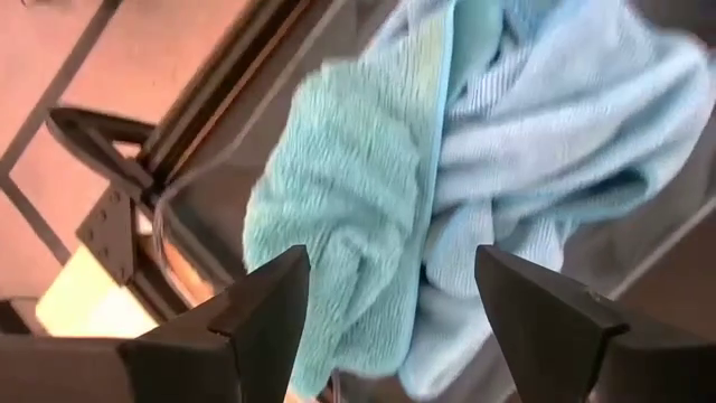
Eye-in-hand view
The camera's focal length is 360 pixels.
### How much should the hand move in the plane perpendicular to the gripper's axis to point right at the teal-blue towels at 449,178? (in centimetres) Answer in a sentence.
In the plane at right angles to the fingers, the tool must move to align with the teal-blue towels at 449,178 by 3.1 centimetres to the right and 0.9 centimetres up.

### Along the approach vector, what's the offset from the TCP to the teal-blue towels at 449,178? (in centimetres) Answer in a sentence.
The approach depth from the fingertips to the teal-blue towels at 449,178 is about 6.7 centimetres.

